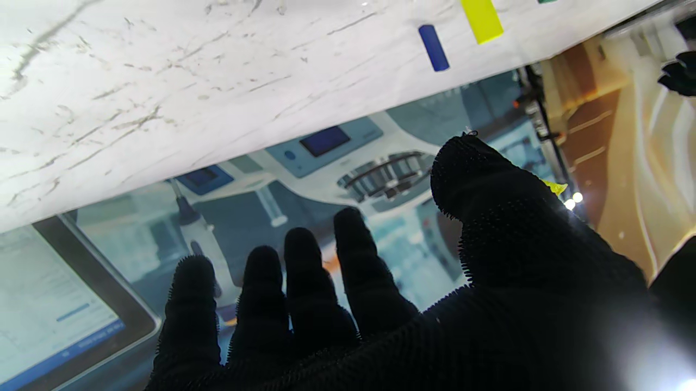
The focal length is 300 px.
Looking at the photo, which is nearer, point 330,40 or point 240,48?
point 240,48

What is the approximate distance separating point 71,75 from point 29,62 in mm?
19

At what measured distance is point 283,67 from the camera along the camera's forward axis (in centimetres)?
22.5

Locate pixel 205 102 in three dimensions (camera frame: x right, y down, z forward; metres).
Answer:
(-0.103, -0.072, 0.229)

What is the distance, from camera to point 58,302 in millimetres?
474

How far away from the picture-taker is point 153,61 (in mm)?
159

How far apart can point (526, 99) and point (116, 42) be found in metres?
1.303

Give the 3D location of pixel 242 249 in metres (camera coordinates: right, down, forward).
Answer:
(-0.200, 0.112, 0.617)

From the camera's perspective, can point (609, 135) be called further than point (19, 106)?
Yes

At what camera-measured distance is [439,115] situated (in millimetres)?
923

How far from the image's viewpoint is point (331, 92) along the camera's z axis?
1.063 feet

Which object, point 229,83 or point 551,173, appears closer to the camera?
point 229,83

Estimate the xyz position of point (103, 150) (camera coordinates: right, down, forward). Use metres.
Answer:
(-0.189, -0.036, 0.237)

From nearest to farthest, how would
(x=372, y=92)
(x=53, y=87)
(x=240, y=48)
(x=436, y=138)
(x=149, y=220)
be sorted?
(x=53, y=87) < (x=240, y=48) < (x=372, y=92) < (x=149, y=220) < (x=436, y=138)

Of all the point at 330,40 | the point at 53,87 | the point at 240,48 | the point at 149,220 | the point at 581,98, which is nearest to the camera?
the point at 53,87

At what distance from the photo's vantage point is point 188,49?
16.1 centimetres

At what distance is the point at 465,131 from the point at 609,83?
97.8 cm

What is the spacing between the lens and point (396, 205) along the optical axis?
792 millimetres

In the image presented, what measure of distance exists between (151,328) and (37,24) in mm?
551

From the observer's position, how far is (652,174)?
52.70 inches

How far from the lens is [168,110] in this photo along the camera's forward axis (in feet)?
0.715

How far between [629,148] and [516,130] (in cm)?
71.6

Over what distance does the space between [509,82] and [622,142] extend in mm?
686
